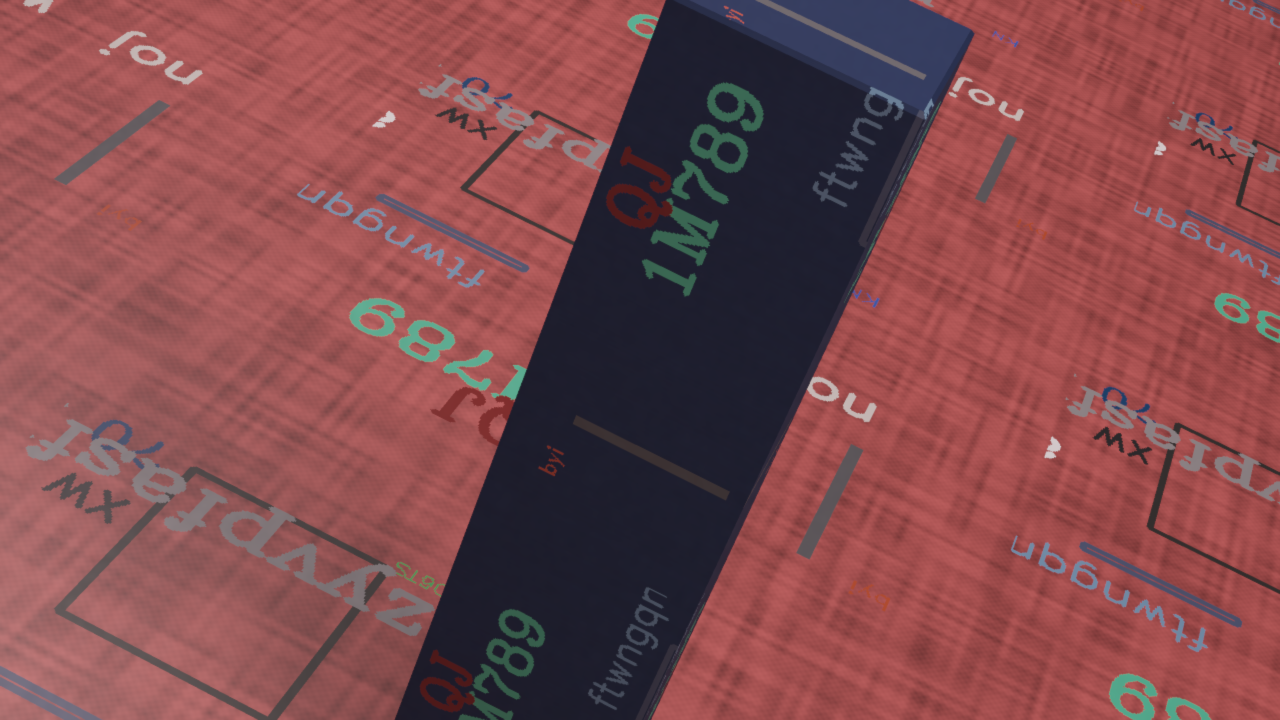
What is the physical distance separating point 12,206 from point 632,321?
25.2cm

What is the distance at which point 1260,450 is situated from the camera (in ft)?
2.226

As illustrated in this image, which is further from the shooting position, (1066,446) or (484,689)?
(1066,446)

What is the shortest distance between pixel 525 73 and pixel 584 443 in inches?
13.15

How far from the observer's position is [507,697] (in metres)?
0.432

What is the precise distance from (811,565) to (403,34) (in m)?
0.238

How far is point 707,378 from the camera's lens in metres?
0.382

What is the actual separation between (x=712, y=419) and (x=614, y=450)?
0.020 metres

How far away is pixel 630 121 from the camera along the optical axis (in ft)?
1.192

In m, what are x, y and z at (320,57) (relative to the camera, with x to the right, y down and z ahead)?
(-0.096, -0.091, 0.681)

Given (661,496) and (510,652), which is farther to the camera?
(510,652)

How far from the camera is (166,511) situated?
1.664ft

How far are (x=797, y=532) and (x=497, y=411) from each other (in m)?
0.082

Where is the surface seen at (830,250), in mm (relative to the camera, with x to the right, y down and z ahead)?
(30, -17, 363)

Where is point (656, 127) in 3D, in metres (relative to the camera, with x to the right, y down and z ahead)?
(0.003, -0.037, 0.362)

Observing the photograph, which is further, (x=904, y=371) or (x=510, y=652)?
(x=904, y=371)

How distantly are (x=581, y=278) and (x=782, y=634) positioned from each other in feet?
0.607

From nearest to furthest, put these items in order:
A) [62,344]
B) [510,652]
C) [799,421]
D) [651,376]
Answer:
[651,376] < [510,652] < [62,344] < [799,421]

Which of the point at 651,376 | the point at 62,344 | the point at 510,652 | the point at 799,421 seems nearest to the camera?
the point at 651,376

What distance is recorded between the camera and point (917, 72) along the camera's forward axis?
0.357 m

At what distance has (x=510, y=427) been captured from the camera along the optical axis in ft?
1.315

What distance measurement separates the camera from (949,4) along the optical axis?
0.859 meters

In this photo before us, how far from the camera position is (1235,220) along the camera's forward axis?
79.4 centimetres
